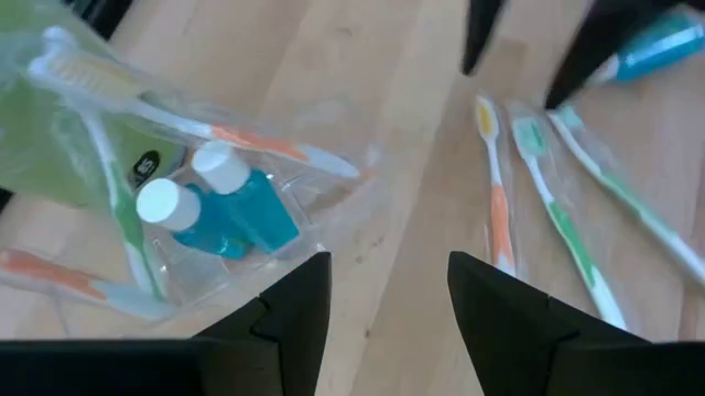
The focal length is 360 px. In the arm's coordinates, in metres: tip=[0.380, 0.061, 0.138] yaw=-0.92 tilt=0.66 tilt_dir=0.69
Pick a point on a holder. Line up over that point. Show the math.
Holder: at (192, 266)
Where the gripper would land: (378, 292)
Offset right in the picture ~ -0.133 m
Offset up in the picture ~ 0.018 m
Picture right, in the arm's axes = (cos(yaw), sin(yaw)) = (cos(-0.92), sin(-0.92)) = (0.606, -0.796)
Picture up, in the arm's axes = (-sin(yaw), cos(yaw)) = (0.796, 0.606)
Move = offset right * picture right + offset up * picture up = -0.133 * (0.606, -0.796) + 0.018 * (0.796, 0.606) = (-0.066, 0.117) m
New position = tip + move = (0.380, 0.061) + (-0.066, 0.117) = (0.314, 0.178) m
Length of the move = sqrt((-0.066)**2 + 0.117**2) = 0.134 m
Lined up before moving (within 0.02 m)? 0.134 >= 0.02, so no
